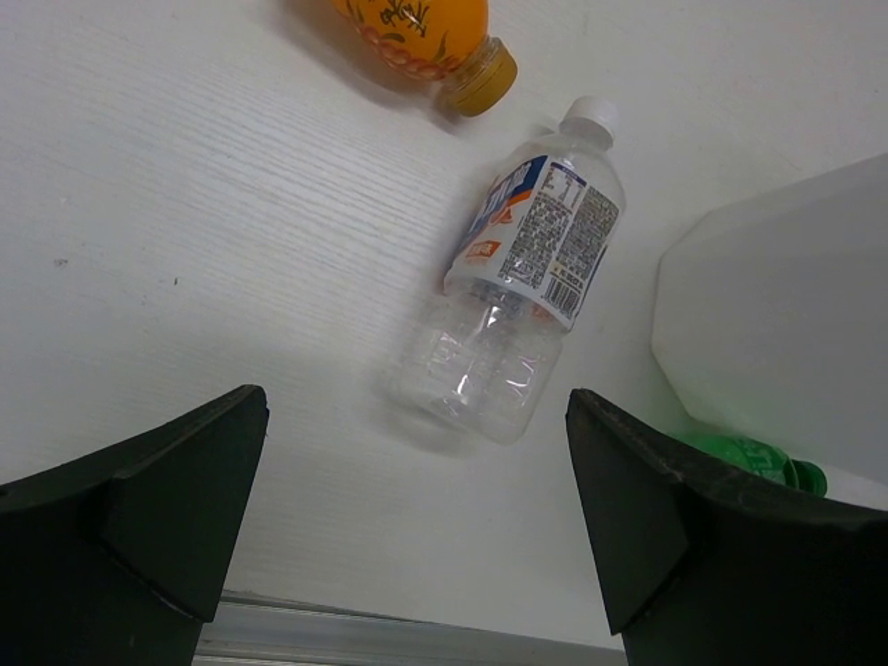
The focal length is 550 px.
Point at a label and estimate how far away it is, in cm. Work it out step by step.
Position in the image: (537, 236)
Edge pixels: (513, 291), (567, 168)
Size in pixels = sqrt((567 - 513)^2 + (291 - 168)^2) = 134 px
Real size ≈ 6.8 cm
Distance = focal length * real size / size in pixels = 550 * 6.8 / 134 = 27.9 cm
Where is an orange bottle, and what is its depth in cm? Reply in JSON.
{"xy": [433, 40], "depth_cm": 25.4}
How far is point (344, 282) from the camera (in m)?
0.294
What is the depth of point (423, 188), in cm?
30.8
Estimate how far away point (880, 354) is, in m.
0.228
